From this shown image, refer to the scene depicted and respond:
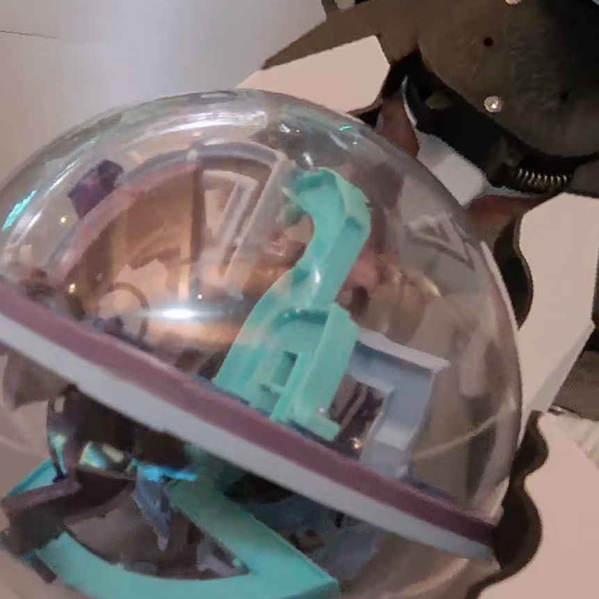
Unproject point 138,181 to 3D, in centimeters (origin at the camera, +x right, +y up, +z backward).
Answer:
(-3.3, 2.2, -11.7)

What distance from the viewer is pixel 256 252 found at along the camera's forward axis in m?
0.109

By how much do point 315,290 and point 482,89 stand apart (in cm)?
13.4

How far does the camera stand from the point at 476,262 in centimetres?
12.9

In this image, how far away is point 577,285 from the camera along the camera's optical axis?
192mm

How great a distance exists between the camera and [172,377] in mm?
79

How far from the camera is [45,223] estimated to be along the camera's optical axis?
0.364 feet

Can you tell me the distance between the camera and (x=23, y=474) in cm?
9.4

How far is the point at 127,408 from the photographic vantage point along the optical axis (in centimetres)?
7.8

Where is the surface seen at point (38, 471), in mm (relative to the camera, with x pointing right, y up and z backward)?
(-49, -31, -94)

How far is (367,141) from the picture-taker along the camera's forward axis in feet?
0.445

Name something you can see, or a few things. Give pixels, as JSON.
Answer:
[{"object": "clear maze ball", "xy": [220, 392]}]

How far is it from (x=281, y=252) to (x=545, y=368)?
106mm
